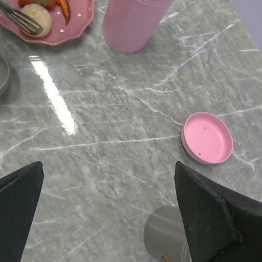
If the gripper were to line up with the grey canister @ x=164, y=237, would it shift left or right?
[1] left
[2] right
2
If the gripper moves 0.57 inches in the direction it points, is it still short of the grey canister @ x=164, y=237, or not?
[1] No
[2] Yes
2
